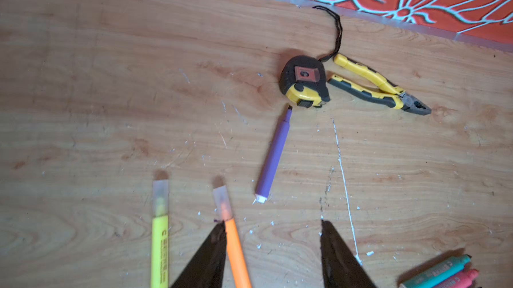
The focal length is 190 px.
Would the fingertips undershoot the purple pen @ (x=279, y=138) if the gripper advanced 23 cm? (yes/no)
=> no
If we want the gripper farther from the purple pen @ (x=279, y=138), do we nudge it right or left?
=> left
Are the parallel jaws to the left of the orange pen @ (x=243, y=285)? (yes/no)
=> no
